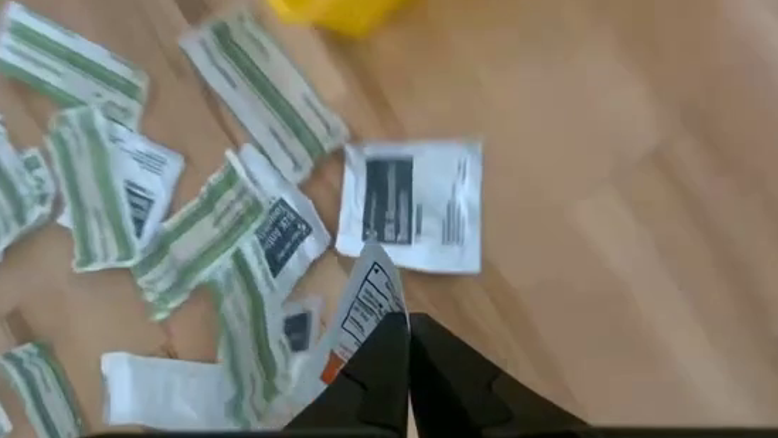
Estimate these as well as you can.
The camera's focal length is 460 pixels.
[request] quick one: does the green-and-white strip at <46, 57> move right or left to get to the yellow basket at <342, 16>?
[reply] Right.
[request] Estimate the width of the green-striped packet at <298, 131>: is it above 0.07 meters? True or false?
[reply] False.
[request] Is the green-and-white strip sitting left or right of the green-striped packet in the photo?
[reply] Left.
